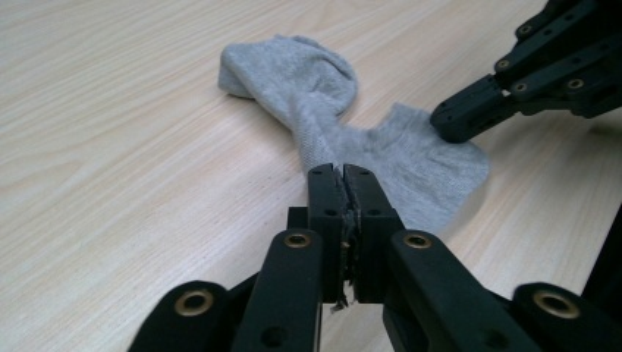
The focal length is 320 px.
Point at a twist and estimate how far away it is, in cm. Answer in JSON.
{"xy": [311, 125], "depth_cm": 17.6}
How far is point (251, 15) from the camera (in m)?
0.283
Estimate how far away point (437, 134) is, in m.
0.199
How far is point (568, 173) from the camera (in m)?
0.194
